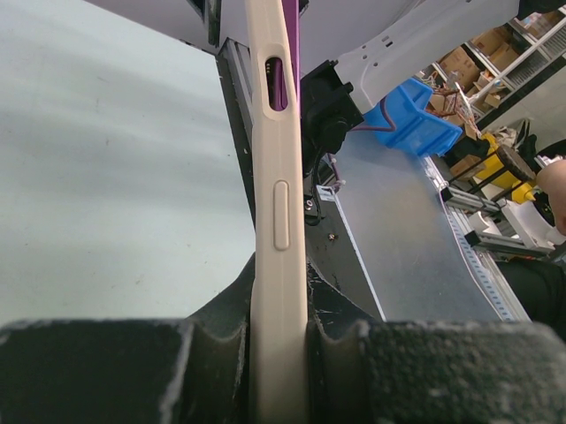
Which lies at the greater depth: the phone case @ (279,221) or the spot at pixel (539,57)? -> Looks like the spot at pixel (539,57).
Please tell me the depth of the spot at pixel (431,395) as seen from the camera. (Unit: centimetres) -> About 3.0 centimetres from the camera.
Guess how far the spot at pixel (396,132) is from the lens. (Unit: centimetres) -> Roughly 75.9 centimetres from the viewpoint.
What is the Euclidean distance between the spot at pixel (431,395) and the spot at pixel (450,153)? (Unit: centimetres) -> Just about 420.2 centimetres.
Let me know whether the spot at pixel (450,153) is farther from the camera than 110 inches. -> yes
